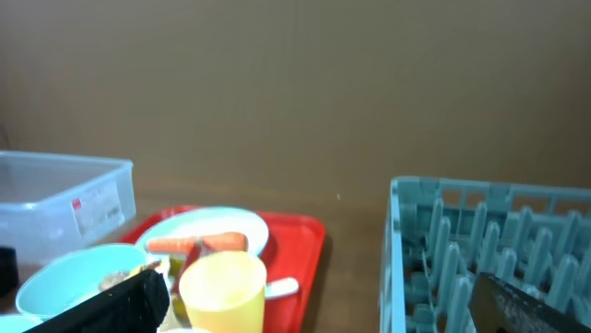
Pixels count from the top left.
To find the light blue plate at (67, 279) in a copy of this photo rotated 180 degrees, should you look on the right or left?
right
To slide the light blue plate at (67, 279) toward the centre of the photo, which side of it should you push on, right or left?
left
